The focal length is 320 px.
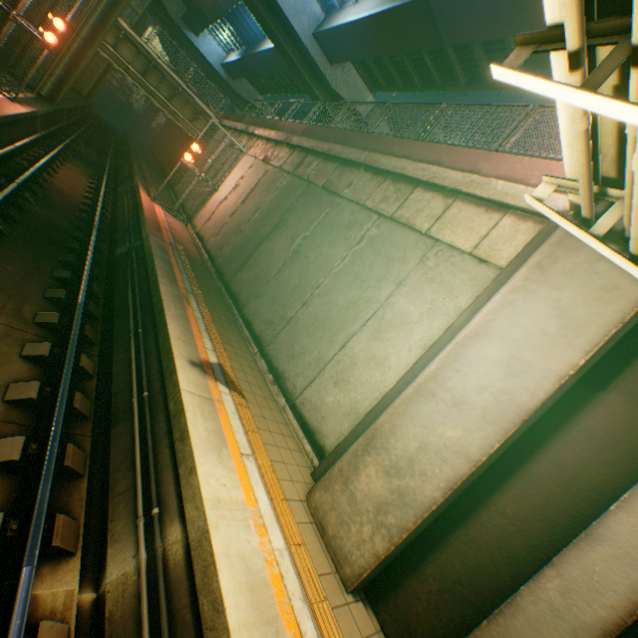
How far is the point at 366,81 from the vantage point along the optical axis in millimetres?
23422

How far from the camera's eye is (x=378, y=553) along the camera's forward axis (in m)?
3.98

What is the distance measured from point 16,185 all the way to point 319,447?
415 inches

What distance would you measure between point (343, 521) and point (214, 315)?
6.12 meters

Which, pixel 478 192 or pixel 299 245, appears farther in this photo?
pixel 299 245

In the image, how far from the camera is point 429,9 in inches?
522

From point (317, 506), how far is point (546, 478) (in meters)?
3.01

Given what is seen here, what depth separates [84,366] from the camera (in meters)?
5.50

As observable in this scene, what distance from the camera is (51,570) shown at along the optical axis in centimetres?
322

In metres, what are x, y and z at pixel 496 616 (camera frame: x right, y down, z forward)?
(1.73, 2.89, 3.10)

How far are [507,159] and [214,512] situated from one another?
8019 millimetres

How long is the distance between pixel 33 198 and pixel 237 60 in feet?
113

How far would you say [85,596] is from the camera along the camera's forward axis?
3395 millimetres

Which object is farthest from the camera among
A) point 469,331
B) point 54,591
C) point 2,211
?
point 2,211

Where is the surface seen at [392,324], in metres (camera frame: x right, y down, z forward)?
(1.47, 0.11, 6.38)

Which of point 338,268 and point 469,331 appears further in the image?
point 338,268

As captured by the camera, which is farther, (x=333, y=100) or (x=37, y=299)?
(x=333, y=100)

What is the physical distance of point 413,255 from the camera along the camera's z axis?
6.81 meters

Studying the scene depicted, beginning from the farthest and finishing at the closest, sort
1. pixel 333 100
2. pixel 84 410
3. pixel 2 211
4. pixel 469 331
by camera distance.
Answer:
pixel 333 100
pixel 2 211
pixel 84 410
pixel 469 331

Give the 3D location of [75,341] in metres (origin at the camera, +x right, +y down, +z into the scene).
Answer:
(-4.20, 0.39, 5.50)

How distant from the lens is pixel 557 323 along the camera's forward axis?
3.87 meters

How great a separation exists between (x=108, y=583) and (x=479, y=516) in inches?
167

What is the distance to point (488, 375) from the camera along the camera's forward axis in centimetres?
409
